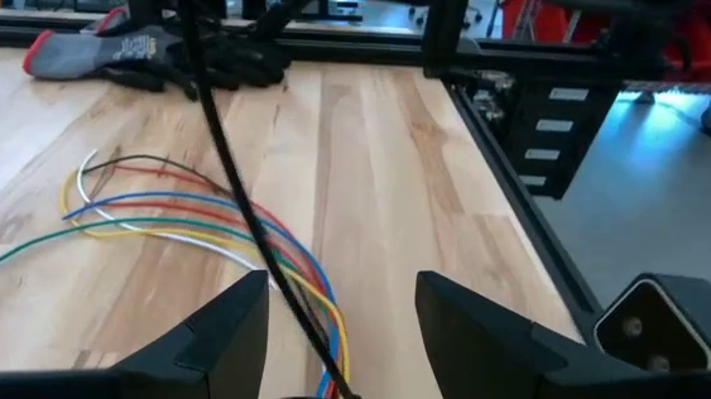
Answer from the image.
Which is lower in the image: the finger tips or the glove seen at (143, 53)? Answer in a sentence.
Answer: The finger tips are lower in the image.
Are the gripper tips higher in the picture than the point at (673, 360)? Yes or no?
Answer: Yes.
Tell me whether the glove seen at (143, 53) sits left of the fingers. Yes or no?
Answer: yes
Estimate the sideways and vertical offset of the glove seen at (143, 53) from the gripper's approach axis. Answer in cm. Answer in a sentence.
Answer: The gripper should go 19.0 cm to the left and 7.3 cm up.
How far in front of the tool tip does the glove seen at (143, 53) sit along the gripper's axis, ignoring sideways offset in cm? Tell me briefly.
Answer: About 37.1 cm.
